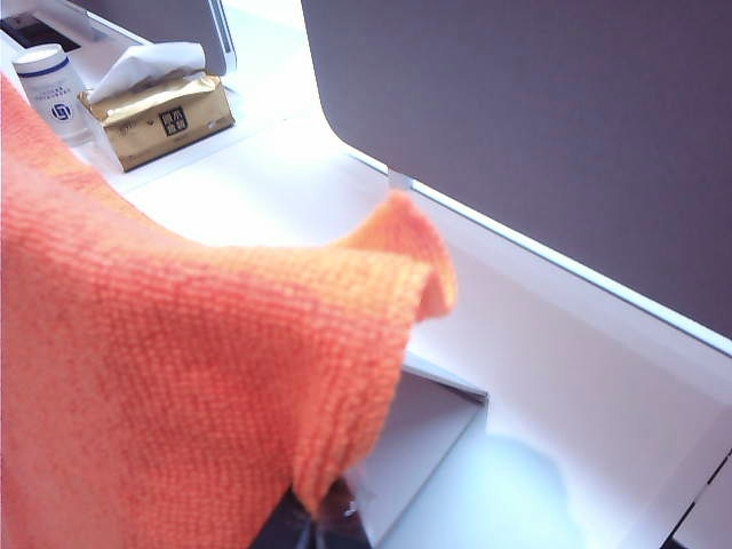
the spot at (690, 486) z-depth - 26.1 centimetres
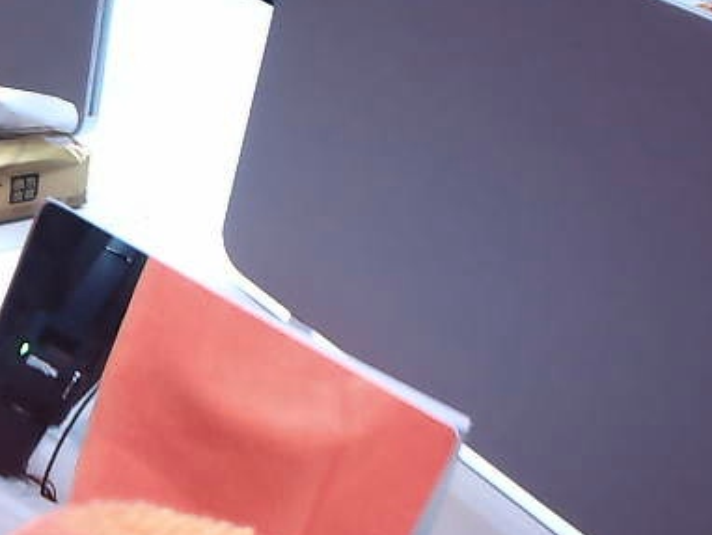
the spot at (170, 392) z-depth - 31.9 centimetres
